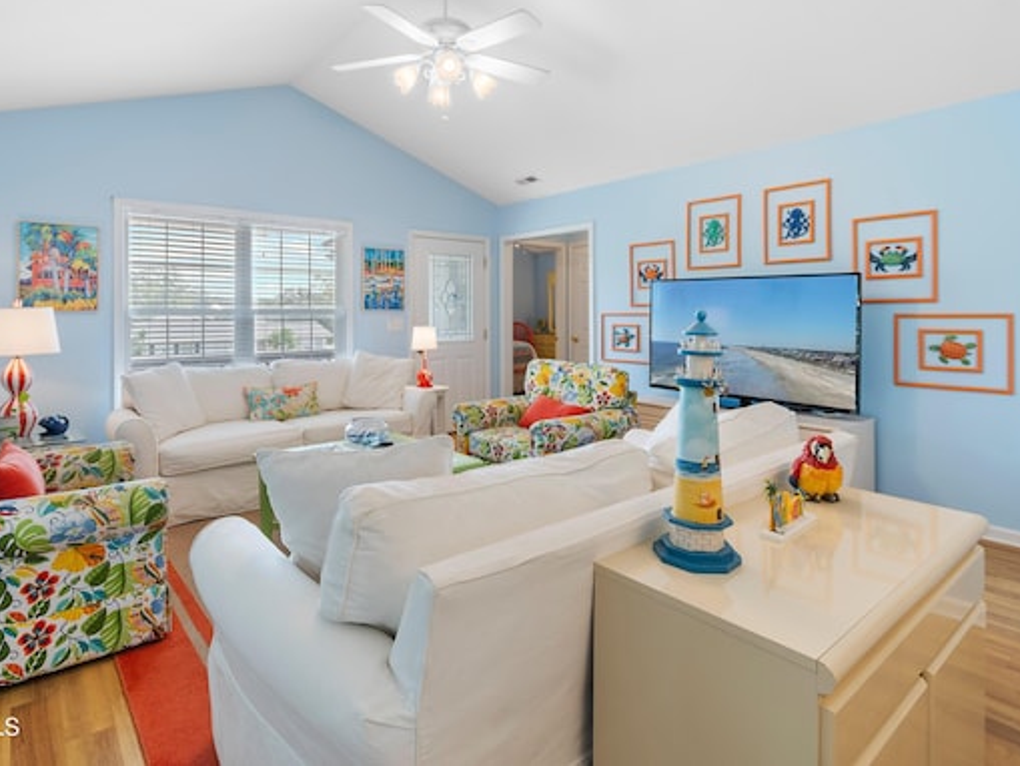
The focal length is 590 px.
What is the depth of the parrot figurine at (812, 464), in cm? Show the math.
Edge pixels: (816, 434), (816, 501)
Real size ≈ 18.4 cm
Size in pixels = 501 − 434 = 67 px
Distance = focal length × real size / size in pixels = 590 × 18.4 / 67 = 162.0 cm
